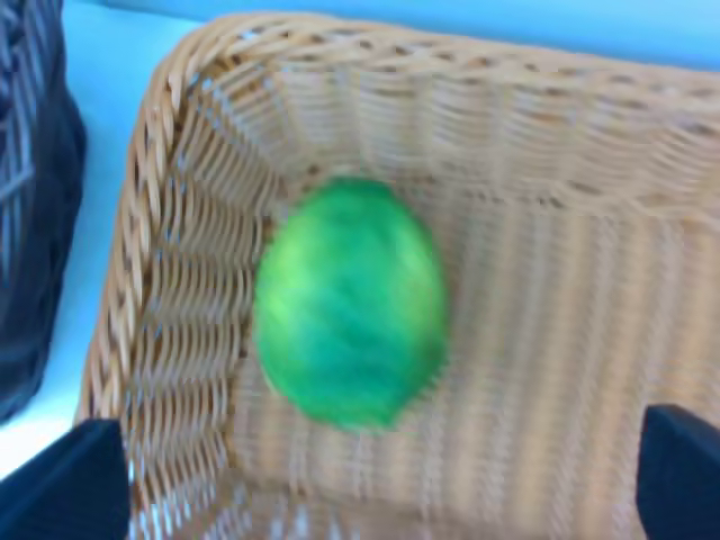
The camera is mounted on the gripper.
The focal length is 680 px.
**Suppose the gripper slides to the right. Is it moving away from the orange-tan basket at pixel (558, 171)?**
nope

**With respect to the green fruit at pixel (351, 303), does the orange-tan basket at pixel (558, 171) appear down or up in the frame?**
up

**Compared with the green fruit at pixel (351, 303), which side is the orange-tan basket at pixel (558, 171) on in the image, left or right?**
right

